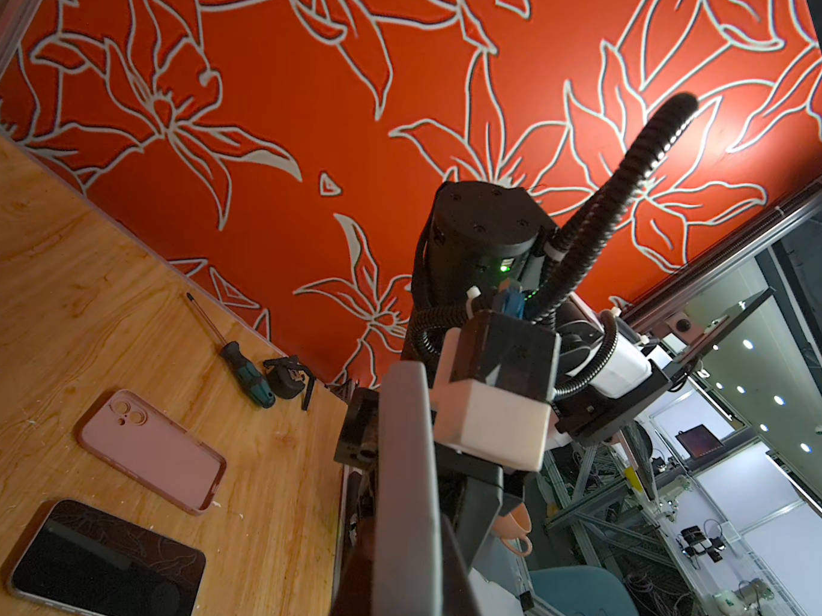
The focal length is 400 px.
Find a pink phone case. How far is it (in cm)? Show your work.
Location: (128, 434)
Endpoints: (96, 411), (216, 491)
Size in the image = √((216 − 96)² + (491 − 411)²) = 144 px
Physical size ≈ 15.1 cm
Distance = focal length × physical size ÷ size in the image = 400 × 15.1 ÷ 144 = 41.9 cm
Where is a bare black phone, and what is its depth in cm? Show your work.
Location: (96, 567)
Endpoints: (30, 543), (196, 593)
Size in the image = √((196 − 30)² + (593 − 543)²) = 173 px
Physical size ≈ 14.4 cm
Distance = focal length × physical size ÷ size in the image = 400 × 14.4 ÷ 173 = 33.3 cm
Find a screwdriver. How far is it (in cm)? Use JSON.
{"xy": [252, 384], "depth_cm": 59.3}
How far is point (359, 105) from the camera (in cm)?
61.7
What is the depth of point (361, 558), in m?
0.079
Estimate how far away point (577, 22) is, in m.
0.577
